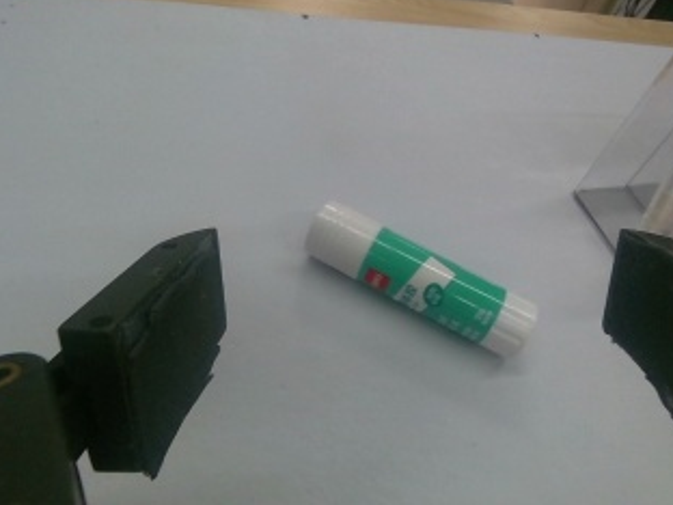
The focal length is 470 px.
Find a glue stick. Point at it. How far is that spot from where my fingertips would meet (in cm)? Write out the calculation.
Where the fingertips would meet: at (406, 277), depth ≈ 11.4 cm
Glue stick: at (475, 309), depth ≈ 18.3 cm
Ahead = object depth − fingertip depth = 18.3 − 11.4 = 6.9 cm
Right of the fingertips ≈ 3.3 cm
Down from the fingertips ≈ 1.7 cm
Straight-line distance = √(ahead² + right² + down²) = √(6.9² + 3.3² + 1.7²) = 7.8 cm
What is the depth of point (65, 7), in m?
0.291
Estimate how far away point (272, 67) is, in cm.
29.5
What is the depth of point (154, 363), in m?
0.070
